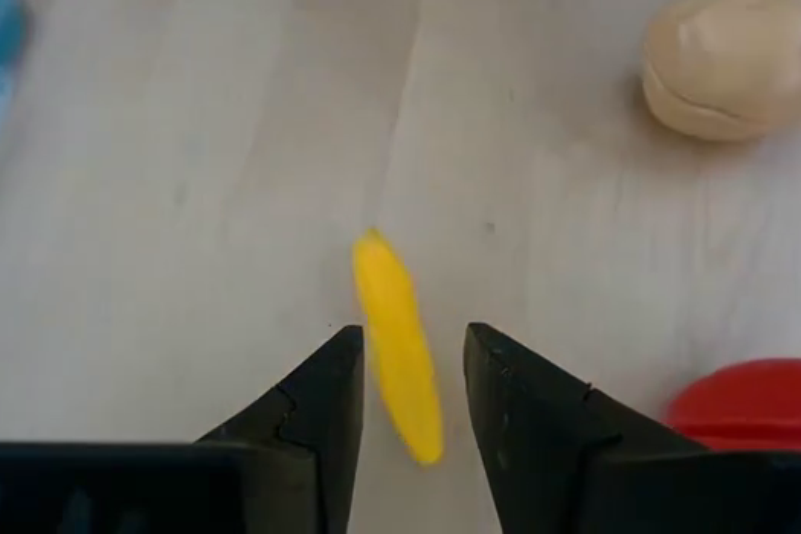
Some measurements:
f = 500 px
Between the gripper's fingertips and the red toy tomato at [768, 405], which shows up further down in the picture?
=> the red toy tomato at [768, 405]
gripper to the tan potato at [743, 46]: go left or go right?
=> right
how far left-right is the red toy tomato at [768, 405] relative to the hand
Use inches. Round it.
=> 3 in right
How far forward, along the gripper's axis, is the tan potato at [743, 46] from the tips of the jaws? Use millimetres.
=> about 51 mm
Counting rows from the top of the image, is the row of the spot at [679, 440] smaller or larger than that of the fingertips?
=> larger
